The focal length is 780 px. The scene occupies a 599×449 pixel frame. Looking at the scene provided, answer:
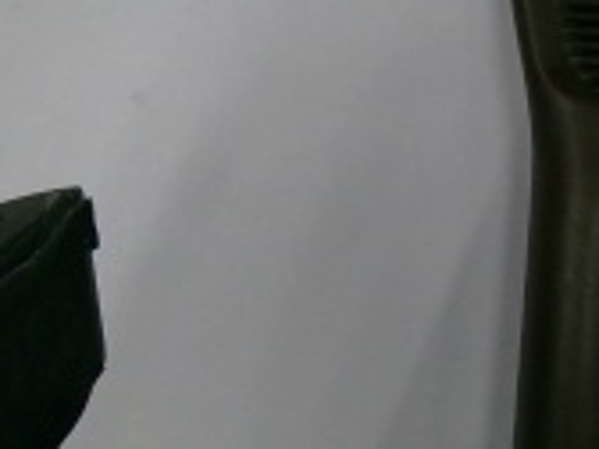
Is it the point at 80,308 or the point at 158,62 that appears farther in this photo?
the point at 158,62

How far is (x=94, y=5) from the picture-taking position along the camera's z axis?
7.04 inches

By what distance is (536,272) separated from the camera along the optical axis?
12.4 centimetres

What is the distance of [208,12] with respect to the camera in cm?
16.7

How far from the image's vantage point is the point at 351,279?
15.1 cm

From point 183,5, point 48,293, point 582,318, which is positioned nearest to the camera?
point 48,293

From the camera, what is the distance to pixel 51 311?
87 mm

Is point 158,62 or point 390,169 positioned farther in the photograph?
point 158,62

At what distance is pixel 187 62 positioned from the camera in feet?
0.552

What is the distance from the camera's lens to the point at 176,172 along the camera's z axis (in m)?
0.167

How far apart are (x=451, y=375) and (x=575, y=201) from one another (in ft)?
0.135

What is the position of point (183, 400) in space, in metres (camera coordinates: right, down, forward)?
(-0.023, 0.036, 0.163)

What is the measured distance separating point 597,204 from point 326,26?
0.219 ft

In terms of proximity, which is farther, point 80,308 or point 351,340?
point 351,340

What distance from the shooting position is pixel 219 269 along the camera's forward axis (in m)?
0.162

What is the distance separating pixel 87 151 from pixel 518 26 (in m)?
0.096

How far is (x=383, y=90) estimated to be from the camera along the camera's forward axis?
0.494ft

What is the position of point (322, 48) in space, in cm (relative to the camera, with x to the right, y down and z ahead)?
(0.5, -3.5, 15.6)

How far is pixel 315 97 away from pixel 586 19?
0.180 ft

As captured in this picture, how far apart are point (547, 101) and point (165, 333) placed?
3.54 inches

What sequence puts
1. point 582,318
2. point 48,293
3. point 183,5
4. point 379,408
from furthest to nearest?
point 183,5 → point 379,408 → point 582,318 → point 48,293

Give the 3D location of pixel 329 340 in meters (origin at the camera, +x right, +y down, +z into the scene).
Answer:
(0.006, 0.022, 0.151)
